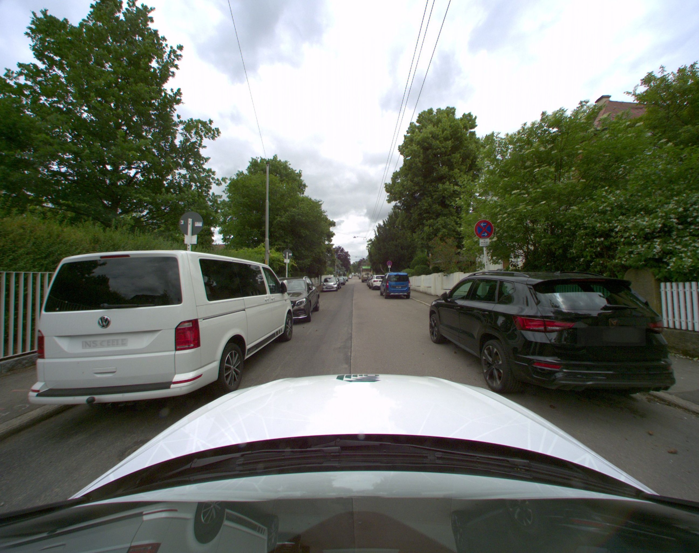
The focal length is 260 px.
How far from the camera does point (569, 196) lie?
8752 millimetres

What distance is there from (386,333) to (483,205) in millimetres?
5490

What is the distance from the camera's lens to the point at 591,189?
23.6 feet

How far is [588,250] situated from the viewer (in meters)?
6.31

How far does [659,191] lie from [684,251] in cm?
154

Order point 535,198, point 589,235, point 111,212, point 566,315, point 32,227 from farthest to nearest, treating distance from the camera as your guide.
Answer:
point 111,212
point 535,198
point 589,235
point 32,227
point 566,315

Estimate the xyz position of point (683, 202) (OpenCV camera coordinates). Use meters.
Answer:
(6.02, -1.30, 4.78)

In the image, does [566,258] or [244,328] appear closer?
[244,328]

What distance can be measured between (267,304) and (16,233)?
4.65m

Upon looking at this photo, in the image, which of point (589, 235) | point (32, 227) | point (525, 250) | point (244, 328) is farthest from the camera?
point (525, 250)

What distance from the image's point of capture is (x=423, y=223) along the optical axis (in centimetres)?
2618

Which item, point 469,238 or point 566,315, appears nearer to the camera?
point 566,315

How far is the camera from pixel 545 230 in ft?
24.4

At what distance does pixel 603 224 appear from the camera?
5.76 metres

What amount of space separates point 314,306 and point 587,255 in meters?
9.13

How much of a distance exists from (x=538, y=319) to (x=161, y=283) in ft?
14.1

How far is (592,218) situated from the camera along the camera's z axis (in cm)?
607

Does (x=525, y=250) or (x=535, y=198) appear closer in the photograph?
(x=535, y=198)

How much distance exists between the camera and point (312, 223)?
22.9 metres

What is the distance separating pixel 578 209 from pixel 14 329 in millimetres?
12088

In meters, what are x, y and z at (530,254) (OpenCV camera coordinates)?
(6.42, -0.75, 9.56)

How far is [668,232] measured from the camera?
4.87 meters

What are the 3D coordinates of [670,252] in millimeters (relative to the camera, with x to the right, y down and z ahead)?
(5773, -411, 4777)
